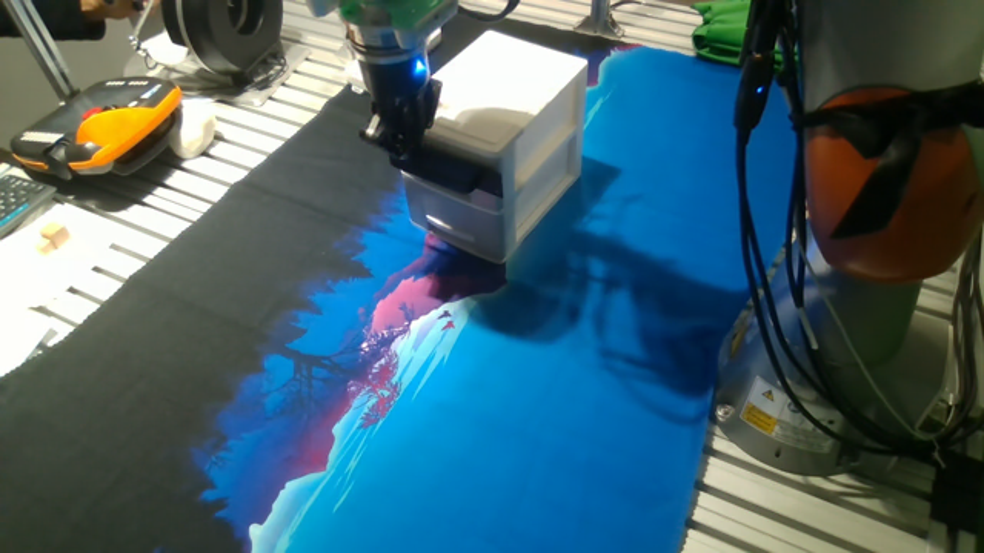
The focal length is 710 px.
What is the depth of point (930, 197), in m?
0.467
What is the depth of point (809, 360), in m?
0.669
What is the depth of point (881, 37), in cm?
45.3
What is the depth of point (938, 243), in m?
0.478
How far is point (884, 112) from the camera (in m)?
0.464
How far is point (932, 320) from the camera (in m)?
0.646
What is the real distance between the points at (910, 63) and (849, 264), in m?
0.145
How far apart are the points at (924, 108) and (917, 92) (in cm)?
1.1
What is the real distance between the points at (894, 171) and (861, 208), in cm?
3.2
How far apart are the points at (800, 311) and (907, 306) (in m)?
0.151
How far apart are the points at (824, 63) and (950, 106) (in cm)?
8.2
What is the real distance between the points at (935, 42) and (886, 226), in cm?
12.1
